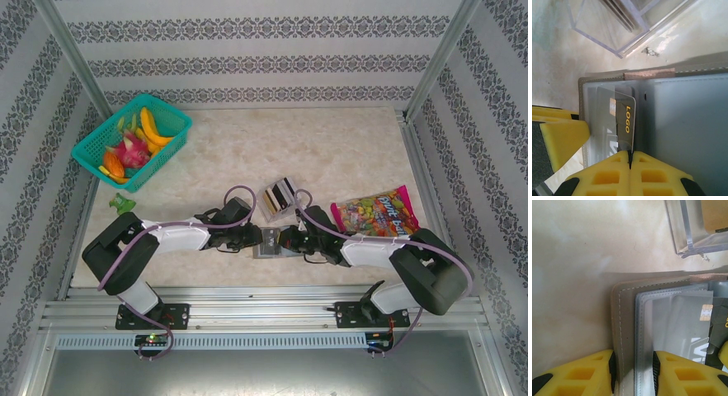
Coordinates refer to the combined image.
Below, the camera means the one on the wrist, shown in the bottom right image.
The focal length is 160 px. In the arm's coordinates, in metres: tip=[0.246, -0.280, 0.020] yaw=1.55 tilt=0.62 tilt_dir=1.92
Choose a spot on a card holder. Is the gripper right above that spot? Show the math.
Card holder: at (624, 322)
Spot straight below the gripper: (634, 358)
Offset right in the image: about -0.009 m
Offset up in the image: about 0.025 m
Image right, in the arm's axes = (cos(yaw), sin(yaw)) = (cos(1.55), sin(1.55)) = (0.021, 1.000)
Image up, in the arm's axes = (-sin(yaw), cos(yaw)) = (-1.000, 0.021)
Move = offset right * image right + offset up * image up = -0.009 * (0.021, 1.000) + 0.025 * (-1.000, 0.021) = (-0.025, -0.008) m
Goal = tip + move = (0.246, -0.280) + (-0.025, -0.008) = (0.221, -0.288) m
Distance to move = sqrt((-0.025)^2 + (-0.008)^2) = 0.026 m
Lined up (within 0.02 m)? 0.026 >= 0.02, so no
